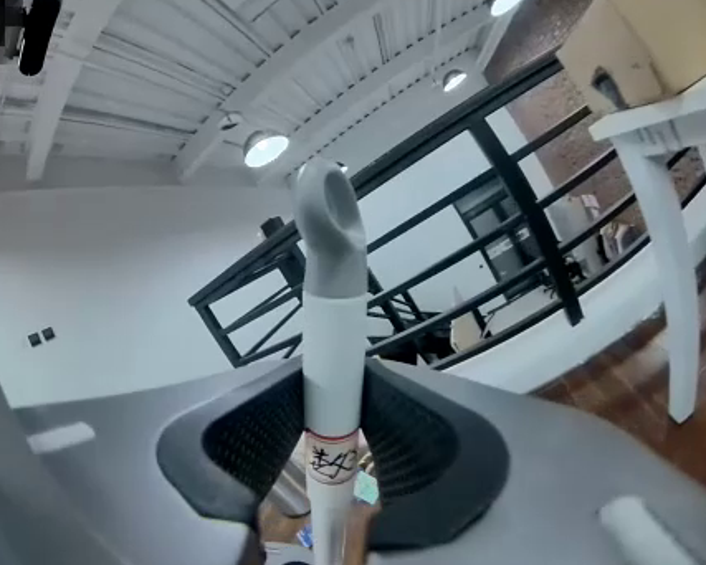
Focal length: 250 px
In the real scene, the spot at [319, 73] and the spot at [184, 349] are separated by 3.79 m, point to point.
The image puts the spot at [184, 349] at a depth of 2.14 m.
The image puts the spot at [384, 123] at a depth of 4.82 m.
For the spot at [319, 73] versus the spot at [508, 174], closer to the camera is the spot at [508, 174].
Between the spot at [473, 42] and the spot at [159, 205], the one more in the foreground is the spot at [159, 205].
